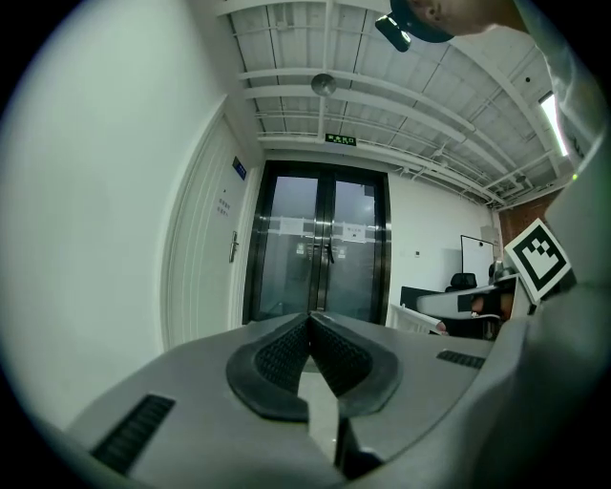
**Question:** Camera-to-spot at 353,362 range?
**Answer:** Around 0.2 feet.

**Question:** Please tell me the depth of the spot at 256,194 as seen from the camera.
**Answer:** I'd estimate 5.9 feet.

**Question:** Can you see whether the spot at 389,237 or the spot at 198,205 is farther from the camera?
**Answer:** That's the spot at 389,237.

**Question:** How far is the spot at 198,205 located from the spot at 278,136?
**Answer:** Just about 4.5 feet.

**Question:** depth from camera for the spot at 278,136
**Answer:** Looks like 5.1 feet.

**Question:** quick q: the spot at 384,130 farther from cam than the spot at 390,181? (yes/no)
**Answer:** no

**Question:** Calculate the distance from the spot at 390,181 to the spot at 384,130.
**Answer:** Looks like 2.6 feet.

